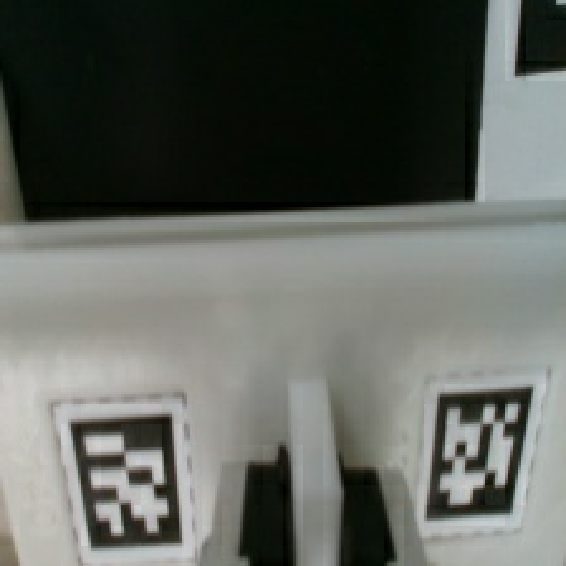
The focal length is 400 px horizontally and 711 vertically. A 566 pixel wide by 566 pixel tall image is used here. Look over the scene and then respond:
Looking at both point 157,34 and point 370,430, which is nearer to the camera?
point 370,430

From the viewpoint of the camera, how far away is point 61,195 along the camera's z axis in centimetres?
13.1

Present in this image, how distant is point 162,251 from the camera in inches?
2.95

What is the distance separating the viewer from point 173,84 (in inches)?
4.99

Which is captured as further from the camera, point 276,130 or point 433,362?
point 276,130

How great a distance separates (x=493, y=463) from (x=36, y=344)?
0.315 feet

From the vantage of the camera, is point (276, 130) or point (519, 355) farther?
point (276, 130)

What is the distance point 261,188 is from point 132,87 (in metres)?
0.044

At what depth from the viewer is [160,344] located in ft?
0.258

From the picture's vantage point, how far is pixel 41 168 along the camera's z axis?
12.9 cm

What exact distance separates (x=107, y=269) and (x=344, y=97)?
8.4 cm

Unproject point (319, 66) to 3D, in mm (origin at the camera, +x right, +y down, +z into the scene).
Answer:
(11, -38, 129)

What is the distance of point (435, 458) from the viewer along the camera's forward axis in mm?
87

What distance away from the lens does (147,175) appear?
13.2 cm

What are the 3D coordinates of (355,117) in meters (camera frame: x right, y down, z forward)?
(0.023, -0.030, 0.133)

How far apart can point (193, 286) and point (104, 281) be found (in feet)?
0.054

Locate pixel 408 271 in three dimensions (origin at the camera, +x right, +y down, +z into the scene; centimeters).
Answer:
(2.3, -0.1, 7.7)

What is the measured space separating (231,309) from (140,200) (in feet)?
0.229

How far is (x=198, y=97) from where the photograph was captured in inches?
5.04

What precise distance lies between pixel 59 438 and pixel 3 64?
78 millimetres

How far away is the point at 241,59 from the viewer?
12.7cm
